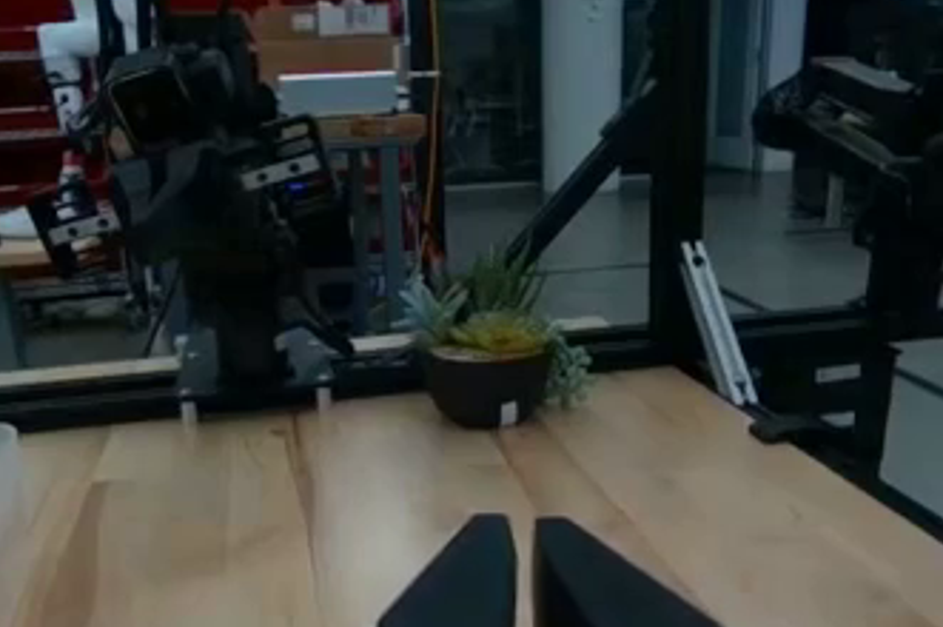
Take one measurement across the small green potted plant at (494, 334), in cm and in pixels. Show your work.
True size ≈ 12.4 cm
Endpoints: (472, 267), (524, 421)
Size in the image = √((524 - 472)² + (421 - 267)²) = 163 px
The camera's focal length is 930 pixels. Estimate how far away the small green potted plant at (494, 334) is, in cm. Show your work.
Distance from the camera = focal length · true size / size in the image = 930 · 12.4 / 163 = 70.7 cm
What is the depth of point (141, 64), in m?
0.533
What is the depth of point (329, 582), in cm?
48.5
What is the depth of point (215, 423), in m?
0.713
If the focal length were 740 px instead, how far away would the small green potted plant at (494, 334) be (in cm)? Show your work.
Distance from the camera = focal length · true size / size in the image = 740 · 12.4 / 163 = 56.3 cm
